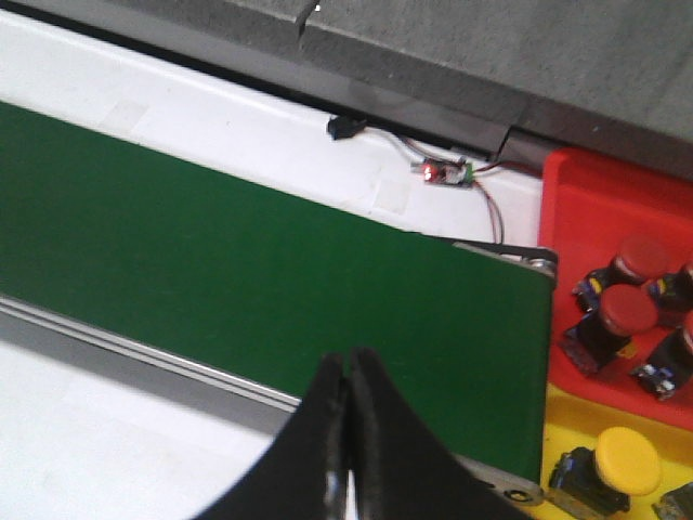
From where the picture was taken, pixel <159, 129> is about 0.529 metres away.
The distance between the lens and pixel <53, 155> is 0.397 metres.
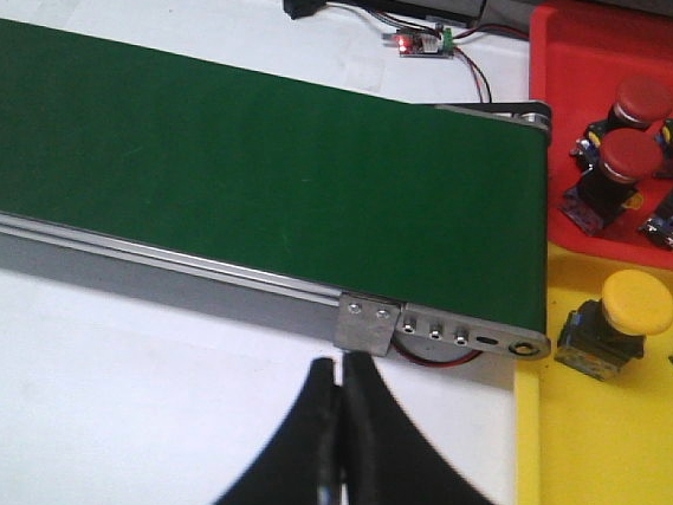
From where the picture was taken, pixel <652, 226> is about 0.410 metres away.
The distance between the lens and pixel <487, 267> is 0.323 metres.
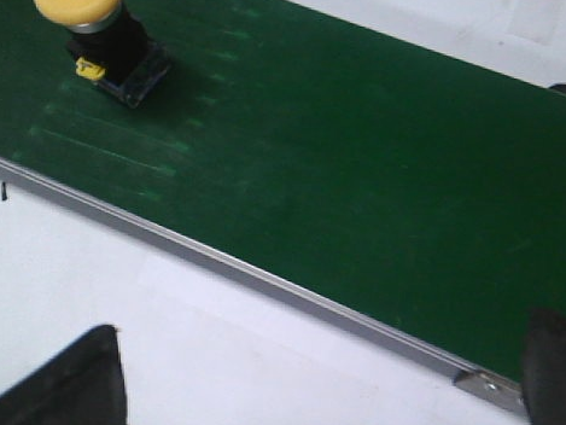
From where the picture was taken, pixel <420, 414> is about 0.322 metres away.
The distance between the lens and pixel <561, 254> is 0.275 metres.
